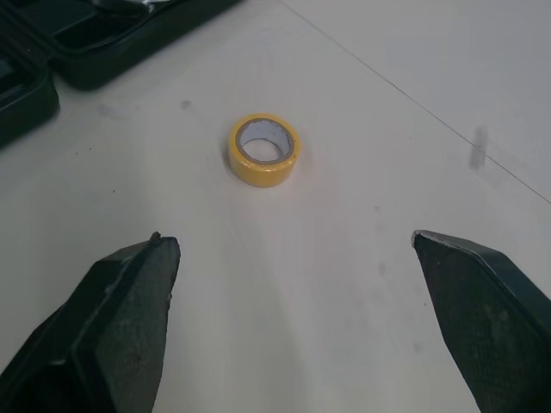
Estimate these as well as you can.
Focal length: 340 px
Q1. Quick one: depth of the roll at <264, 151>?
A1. 223 mm

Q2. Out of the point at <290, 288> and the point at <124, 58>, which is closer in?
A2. the point at <290, 288>

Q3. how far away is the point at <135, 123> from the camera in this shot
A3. 217 mm

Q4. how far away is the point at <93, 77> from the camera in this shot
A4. 217 mm

